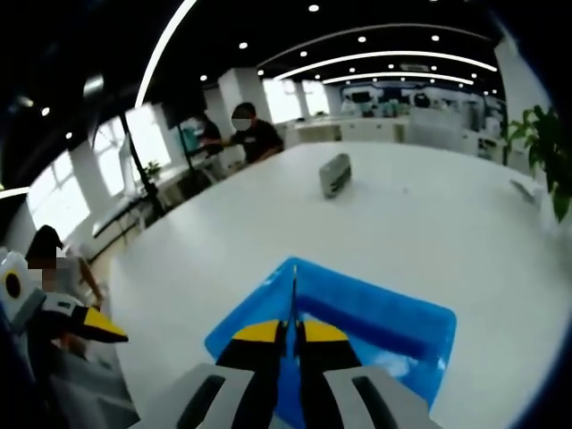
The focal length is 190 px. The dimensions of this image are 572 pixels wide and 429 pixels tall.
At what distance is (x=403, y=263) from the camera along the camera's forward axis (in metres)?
0.21

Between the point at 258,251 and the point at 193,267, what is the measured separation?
124mm

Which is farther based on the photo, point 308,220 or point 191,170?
point 191,170

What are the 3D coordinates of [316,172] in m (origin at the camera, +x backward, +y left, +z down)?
(-0.563, -0.088, -0.173)

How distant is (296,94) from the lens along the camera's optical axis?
456.2 cm

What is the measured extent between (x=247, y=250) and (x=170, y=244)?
234 millimetres

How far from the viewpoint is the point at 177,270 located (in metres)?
0.30

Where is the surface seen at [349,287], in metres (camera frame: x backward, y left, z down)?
(-0.151, -0.053, 0.050)

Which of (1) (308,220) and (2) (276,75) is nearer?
(1) (308,220)

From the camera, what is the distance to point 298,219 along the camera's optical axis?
0.35 meters

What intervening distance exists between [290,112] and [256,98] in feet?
5.51

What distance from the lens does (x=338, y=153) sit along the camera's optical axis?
28.92 inches

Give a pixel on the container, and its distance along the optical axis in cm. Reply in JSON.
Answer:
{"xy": [375, 322], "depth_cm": 14.7}

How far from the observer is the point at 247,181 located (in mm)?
646

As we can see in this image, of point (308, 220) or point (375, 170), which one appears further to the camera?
point (375, 170)

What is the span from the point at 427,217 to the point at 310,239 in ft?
0.70

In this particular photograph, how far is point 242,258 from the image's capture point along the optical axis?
0.968ft

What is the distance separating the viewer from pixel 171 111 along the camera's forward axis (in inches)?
47.55
